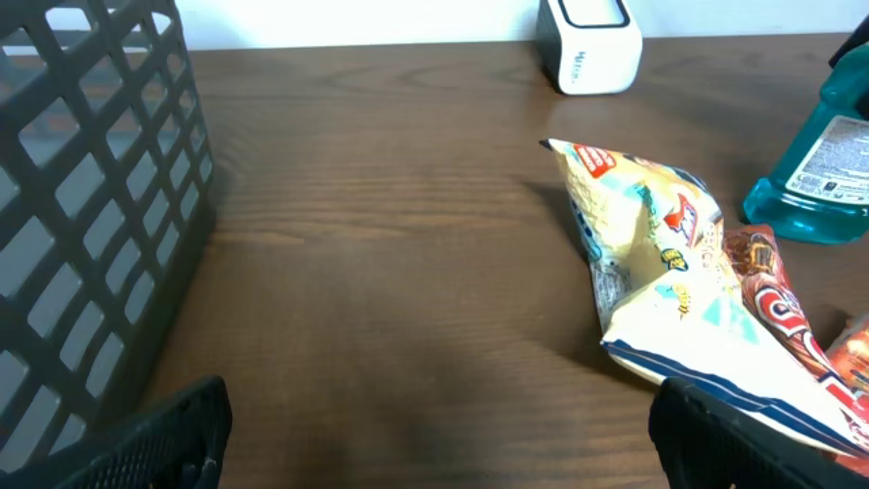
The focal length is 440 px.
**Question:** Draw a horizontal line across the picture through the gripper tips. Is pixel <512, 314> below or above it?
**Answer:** above

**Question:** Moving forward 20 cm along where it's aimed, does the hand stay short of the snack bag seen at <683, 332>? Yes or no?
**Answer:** no

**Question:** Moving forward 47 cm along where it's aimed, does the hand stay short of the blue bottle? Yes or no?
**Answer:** no

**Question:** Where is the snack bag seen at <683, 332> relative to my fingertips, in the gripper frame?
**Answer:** right 10.3 cm; down 4.1 cm; forward 7.8 cm

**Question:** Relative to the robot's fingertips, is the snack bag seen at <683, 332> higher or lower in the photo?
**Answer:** higher

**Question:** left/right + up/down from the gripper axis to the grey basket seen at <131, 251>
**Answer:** left 14.5 cm; down 2.2 cm

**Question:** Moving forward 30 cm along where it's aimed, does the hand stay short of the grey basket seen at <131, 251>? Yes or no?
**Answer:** no

